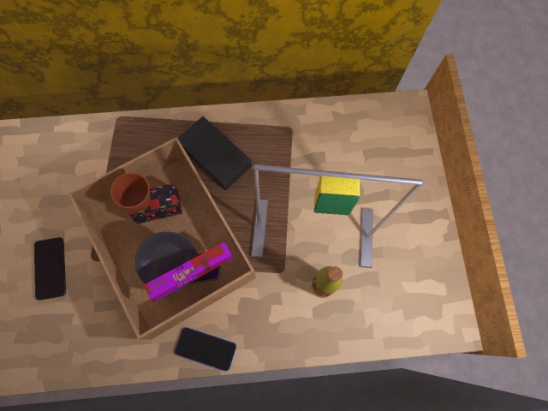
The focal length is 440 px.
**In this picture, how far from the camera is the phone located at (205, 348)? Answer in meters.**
1.079

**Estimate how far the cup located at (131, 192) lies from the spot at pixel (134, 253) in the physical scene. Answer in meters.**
0.164

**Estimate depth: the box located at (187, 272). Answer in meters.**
1.001

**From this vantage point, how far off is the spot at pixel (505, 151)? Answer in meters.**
2.141

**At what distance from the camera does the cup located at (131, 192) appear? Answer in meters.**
1.123

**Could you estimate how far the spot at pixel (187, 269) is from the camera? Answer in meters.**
1.004

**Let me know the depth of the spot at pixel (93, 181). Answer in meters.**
1.084

